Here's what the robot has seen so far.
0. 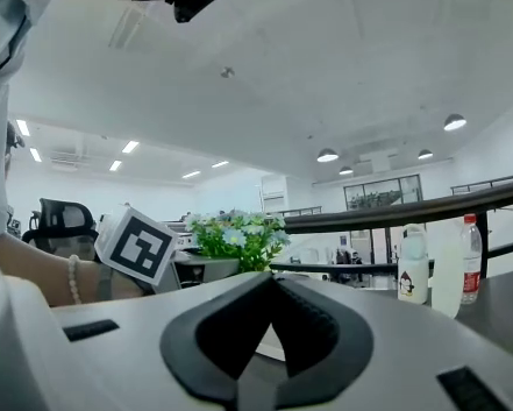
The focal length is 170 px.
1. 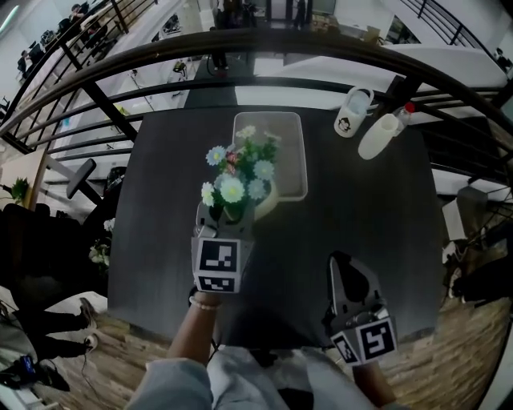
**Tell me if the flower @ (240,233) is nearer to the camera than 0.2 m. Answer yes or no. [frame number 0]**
No.

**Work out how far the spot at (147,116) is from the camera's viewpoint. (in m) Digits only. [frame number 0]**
2.15

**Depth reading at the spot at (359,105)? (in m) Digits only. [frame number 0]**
3.53

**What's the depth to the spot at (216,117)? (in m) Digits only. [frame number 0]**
3.04

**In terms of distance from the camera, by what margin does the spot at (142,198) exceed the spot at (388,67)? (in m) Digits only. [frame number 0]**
3.71

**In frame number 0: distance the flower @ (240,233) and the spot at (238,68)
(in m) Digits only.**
3.36

